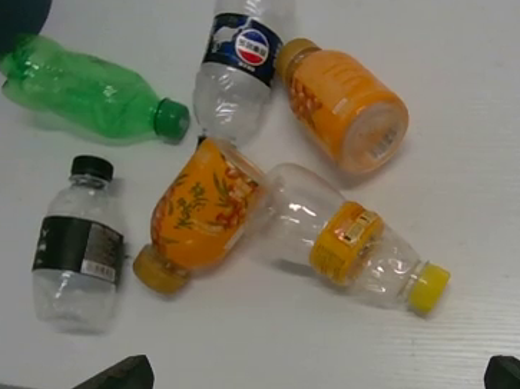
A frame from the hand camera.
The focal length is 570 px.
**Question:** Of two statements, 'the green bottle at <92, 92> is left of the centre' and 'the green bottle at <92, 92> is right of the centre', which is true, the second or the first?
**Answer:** The first

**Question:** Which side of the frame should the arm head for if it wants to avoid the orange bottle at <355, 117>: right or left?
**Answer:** Left

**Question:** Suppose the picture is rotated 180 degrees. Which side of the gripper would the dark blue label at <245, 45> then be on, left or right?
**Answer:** Right

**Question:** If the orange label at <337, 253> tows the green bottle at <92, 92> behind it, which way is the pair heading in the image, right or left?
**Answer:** Right

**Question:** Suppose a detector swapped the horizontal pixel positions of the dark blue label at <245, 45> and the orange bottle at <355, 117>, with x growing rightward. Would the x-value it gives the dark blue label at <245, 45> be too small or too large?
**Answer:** Too large

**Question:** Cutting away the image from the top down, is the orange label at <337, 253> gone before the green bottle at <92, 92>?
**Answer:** No

